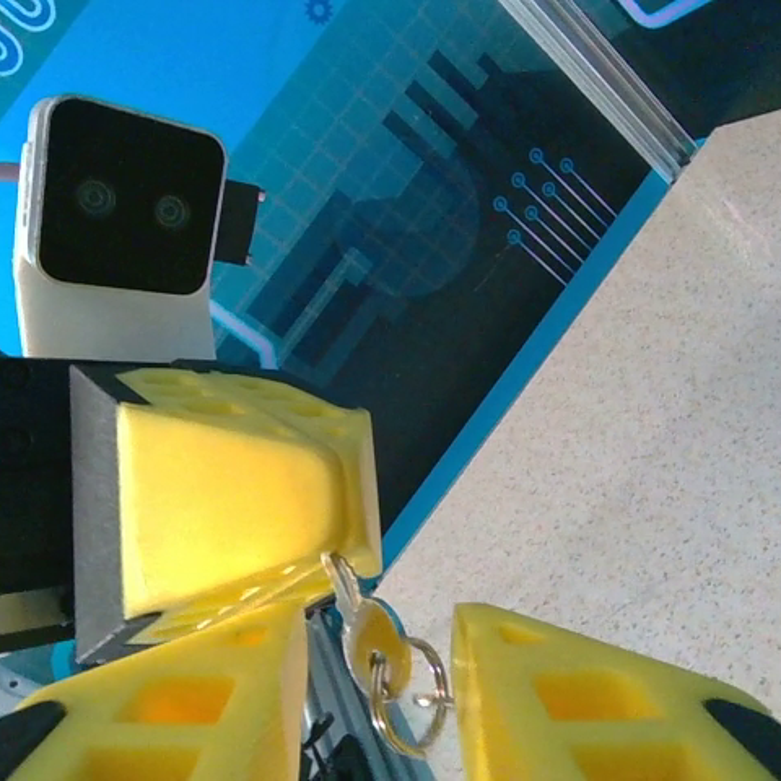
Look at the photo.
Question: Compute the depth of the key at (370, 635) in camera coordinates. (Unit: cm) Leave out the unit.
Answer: 8.7

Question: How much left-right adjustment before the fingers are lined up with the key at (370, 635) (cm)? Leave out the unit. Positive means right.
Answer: -0.1

